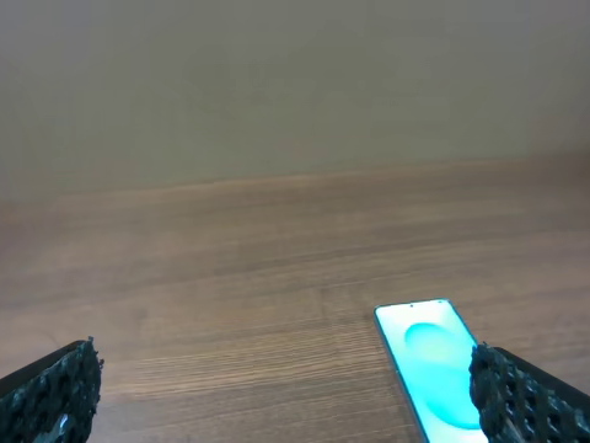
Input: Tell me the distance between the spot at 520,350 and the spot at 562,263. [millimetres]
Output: approximately 144 mm
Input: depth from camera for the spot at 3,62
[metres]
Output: approximately 0.486 m
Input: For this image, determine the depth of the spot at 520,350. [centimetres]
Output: approximately 30.7 cm
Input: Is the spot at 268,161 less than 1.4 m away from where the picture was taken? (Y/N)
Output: Y
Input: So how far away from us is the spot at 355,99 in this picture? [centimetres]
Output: approximately 58.1 cm
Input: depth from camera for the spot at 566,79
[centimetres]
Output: approximately 61.9 cm
